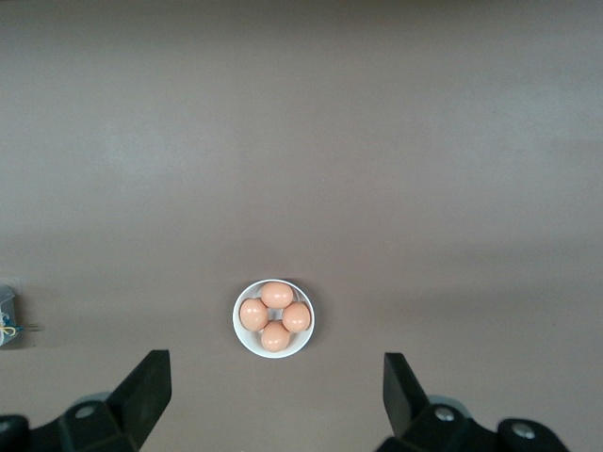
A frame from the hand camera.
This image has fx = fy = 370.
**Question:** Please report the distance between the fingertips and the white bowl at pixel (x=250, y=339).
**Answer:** 401 mm.

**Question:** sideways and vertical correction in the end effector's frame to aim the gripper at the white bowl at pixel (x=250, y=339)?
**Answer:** 66 mm left / 151 mm down.

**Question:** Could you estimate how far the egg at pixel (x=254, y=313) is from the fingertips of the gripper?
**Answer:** 378 mm.

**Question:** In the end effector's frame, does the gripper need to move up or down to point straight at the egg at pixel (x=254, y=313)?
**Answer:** Down.

